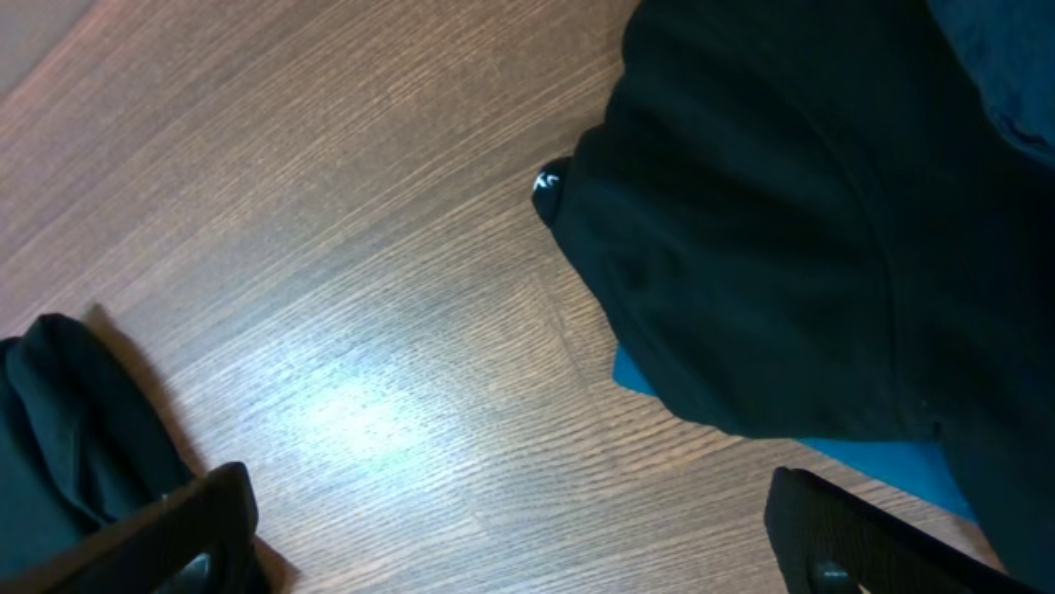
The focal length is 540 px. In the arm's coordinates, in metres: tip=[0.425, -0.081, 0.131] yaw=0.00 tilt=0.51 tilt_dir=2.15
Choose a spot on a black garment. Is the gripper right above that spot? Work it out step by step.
Black garment: pixel (797, 207)
Spot straight below the gripper: (618, 377)
Error right in the image ≈ 0.064 m
Error up in the image ≈ 0.066 m
Image right, in the arm's axes = (cos(yaw), sin(yaw)) = (cos(0.00), sin(0.00)) = (1.000, 0.000)
Image up, in the arm's axes = (-sin(yaw), cos(yaw)) = (0.000, 1.000)
Move = error right · image right + error up · image up = 0.064 · (1.000, 0.000) + 0.066 · (0.000, 1.000) = (0.064, 0.066) m
New position = tip + move = (0.425, -0.081) + (0.064, 0.066) = (0.489, -0.015) m
Distance to move = √(0.064² + 0.066²) = 0.092 m
Lined up (within 0.02 m)? 0.092 ≥ 0.02, so no
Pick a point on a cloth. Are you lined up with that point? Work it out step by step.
Cloth: pixel (907, 464)
Spot straight below the gripper: (618, 377)
Error right in the image ≈ 0.105 m
Error up in the image ≈ -0.026 m
Image right, in the arm's axes = (cos(yaw), sin(yaw)) = (cos(0.00), sin(0.00)) = (1.000, 0.000)
Image up, in the arm's axes = (-sin(yaw), cos(yaw)) = (0.000, 1.000)
Move = error right · image right + error up · image up = 0.105 · (1.000, 0.000) + (-0.026) · (0.000, 1.000) = (0.105, -0.026) m
New position = tip + move = (0.425, -0.081) + (0.105, -0.026) = (0.530, -0.107) m
Distance to move = √(0.105² + (-0.026)²) = 0.108 m
Lined up (within 0.02 m)? 0.108 ≥ 0.02, so no
